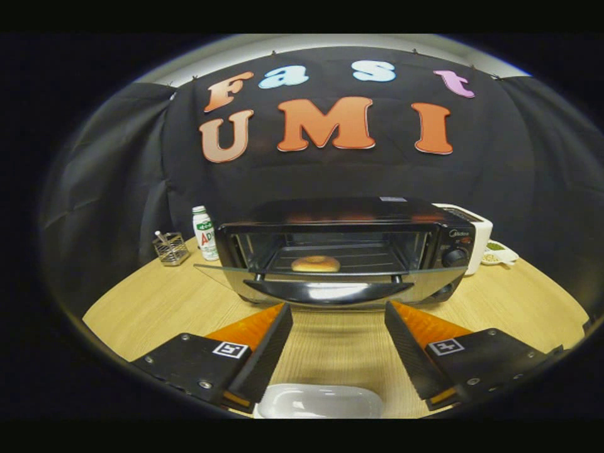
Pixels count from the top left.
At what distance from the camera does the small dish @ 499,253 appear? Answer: 0.405 meters
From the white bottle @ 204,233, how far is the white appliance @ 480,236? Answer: 0.692 meters
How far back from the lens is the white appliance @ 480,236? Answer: 0.304 meters
